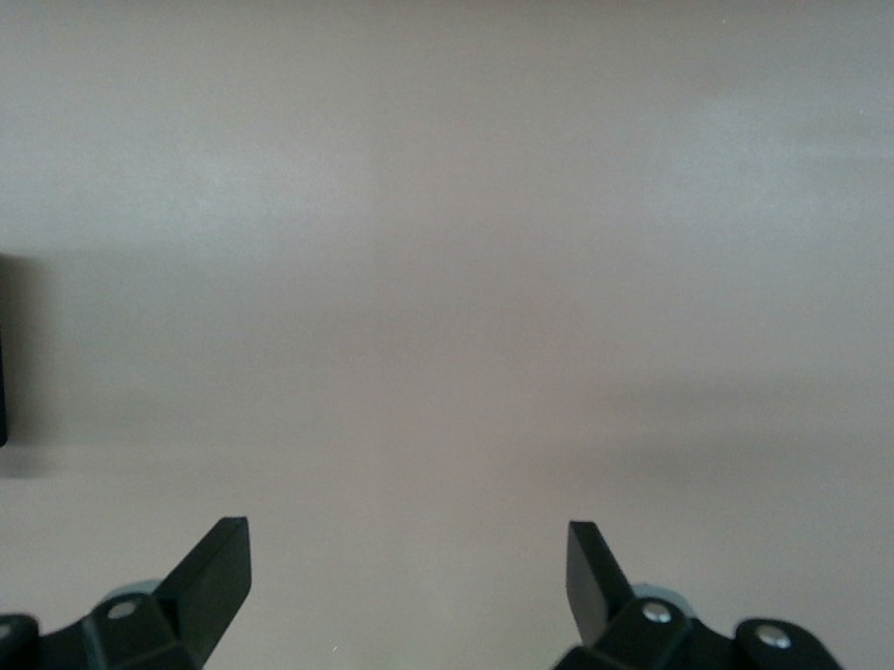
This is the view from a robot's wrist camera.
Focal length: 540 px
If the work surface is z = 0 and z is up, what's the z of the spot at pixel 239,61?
Its height is 0.000 m.

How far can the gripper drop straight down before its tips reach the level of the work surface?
The drop is 0.433 m.

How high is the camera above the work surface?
The camera is at 0.587 m.

